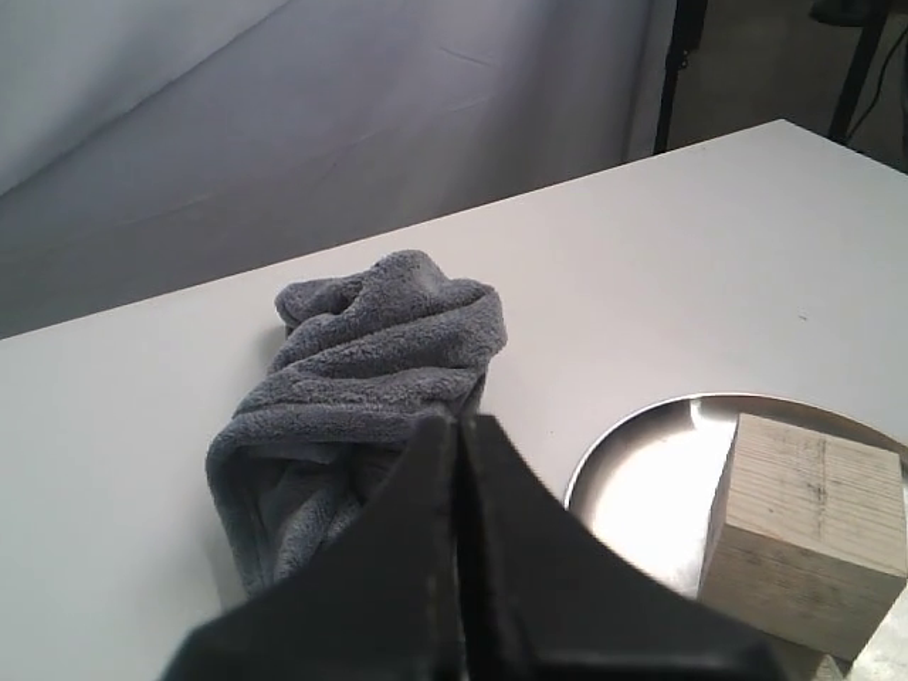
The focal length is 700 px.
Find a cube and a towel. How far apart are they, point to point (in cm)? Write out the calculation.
Cube: pixel (805, 561), depth ≈ 33.8 cm
Towel: pixel (389, 346), depth ≈ 42.3 cm
Gap across the image ≈ 22.9 cm
Depth gap = 42.3 - 33.8 = 8.5 cm
Distance = √(gap across the image² + depth gap²) = √(22.9² + 8.5²) = 24.4 cm
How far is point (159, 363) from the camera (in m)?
0.57
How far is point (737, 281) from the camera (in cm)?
63.1
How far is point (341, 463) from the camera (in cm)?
40.1
